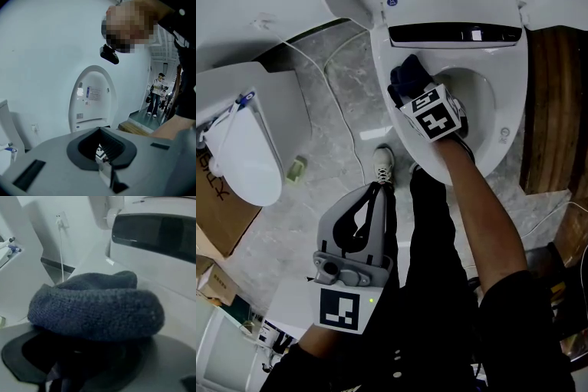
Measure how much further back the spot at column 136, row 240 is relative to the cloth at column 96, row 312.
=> 48 mm.
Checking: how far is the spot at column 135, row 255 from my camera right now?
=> 121 mm.
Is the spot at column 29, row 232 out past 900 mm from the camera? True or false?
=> False.
